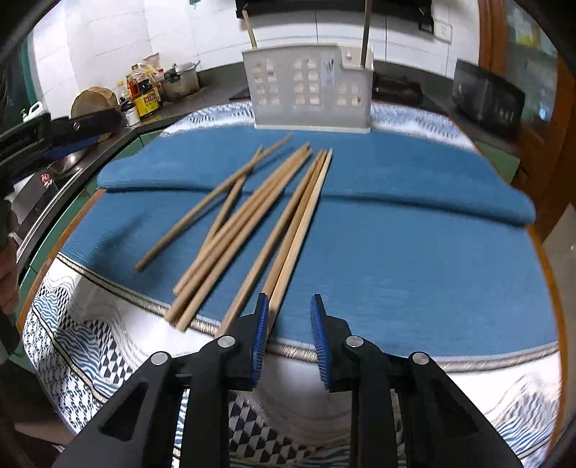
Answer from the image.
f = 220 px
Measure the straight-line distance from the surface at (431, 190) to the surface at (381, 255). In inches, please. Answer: Just about 3.9 in.
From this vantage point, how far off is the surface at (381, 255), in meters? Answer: Depth: 0.165 m.
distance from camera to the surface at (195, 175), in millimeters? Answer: It's 248 mm away.
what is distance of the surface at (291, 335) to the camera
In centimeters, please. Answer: It's about 13.4 cm away.
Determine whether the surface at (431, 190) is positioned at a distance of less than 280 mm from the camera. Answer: Yes.
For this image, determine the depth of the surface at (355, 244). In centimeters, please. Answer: It's roughly 17.5 cm from the lens.
